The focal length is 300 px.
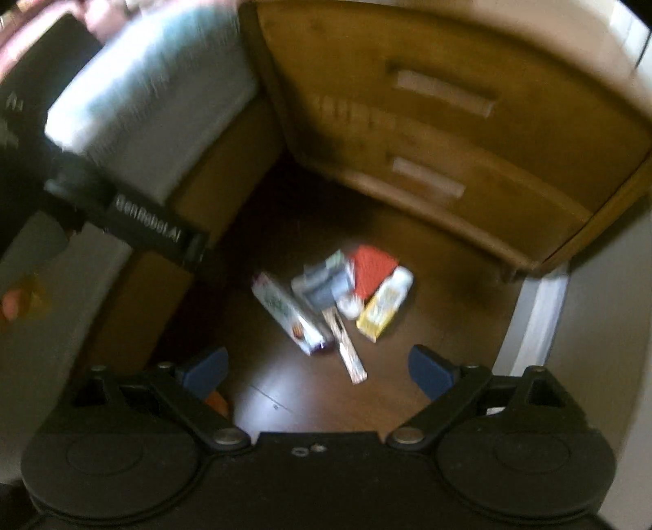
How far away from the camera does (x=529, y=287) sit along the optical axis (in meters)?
0.47

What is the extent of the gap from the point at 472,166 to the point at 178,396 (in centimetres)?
36.4

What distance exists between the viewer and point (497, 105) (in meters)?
0.21

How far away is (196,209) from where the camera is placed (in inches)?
15.77

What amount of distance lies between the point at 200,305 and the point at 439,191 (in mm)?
529

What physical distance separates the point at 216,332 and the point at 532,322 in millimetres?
624

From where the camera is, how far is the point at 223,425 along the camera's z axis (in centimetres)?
6.0

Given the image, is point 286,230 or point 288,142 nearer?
point 288,142

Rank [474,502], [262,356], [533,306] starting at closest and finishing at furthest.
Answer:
[474,502] < [533,306] < [262,356]

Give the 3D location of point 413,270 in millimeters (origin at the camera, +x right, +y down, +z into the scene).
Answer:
(193, -19, 578)

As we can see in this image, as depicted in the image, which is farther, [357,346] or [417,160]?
[357,346]

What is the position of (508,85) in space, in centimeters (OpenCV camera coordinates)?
(16.8, -17.1, 18.2)

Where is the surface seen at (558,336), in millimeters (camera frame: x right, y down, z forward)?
(386, 89, 359)

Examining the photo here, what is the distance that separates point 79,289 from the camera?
271mm

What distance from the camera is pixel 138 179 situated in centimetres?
29.0

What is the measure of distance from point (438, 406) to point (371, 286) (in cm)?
49.1

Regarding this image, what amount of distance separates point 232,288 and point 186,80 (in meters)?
0.44

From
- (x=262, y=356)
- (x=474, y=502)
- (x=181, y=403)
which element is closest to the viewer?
(x=474, y=502)

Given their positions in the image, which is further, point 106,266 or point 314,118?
point 314,118

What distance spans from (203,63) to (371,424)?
62.8 cm

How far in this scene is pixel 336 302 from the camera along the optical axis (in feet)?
1.85

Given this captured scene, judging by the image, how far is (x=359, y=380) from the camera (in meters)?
0.54

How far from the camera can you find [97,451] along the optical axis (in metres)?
0.04
